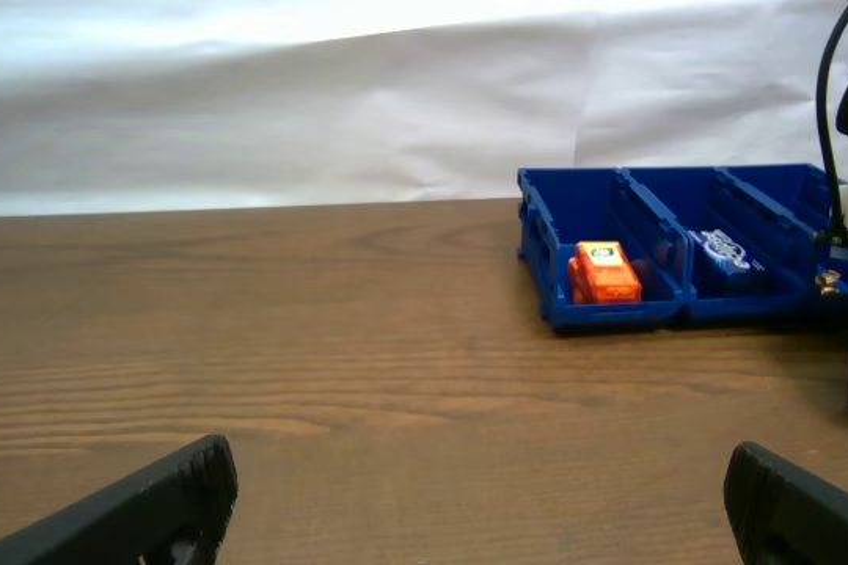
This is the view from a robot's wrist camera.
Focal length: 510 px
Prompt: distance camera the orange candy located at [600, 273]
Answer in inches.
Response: 15 inches

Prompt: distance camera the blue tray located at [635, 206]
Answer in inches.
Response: 17 inches

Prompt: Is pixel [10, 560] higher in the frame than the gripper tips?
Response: no

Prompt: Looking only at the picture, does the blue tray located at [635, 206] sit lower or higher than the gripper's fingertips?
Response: higher

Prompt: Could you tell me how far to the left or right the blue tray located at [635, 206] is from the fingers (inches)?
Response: 5 inches right

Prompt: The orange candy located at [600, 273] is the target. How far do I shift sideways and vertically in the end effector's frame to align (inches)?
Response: 3 inches right and 4 inches down

